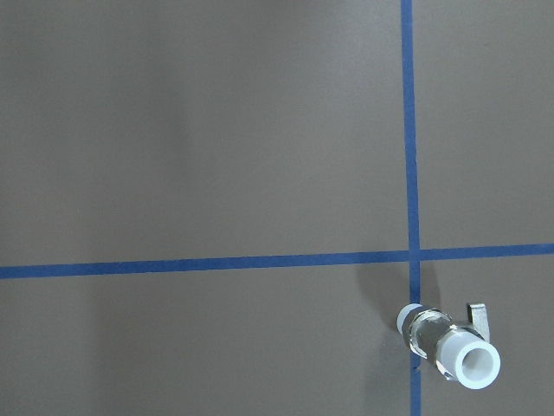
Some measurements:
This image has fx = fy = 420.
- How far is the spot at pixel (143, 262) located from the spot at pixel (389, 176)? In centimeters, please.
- 23.1 centimeters
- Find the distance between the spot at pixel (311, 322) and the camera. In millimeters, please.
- 381 millimeters
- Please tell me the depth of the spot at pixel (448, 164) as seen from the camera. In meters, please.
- 0.391 meters
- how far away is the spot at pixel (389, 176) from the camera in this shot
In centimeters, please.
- 38.6 centimeters
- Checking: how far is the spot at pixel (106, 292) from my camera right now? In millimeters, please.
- 363 millimeters
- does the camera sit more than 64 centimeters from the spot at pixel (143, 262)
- no
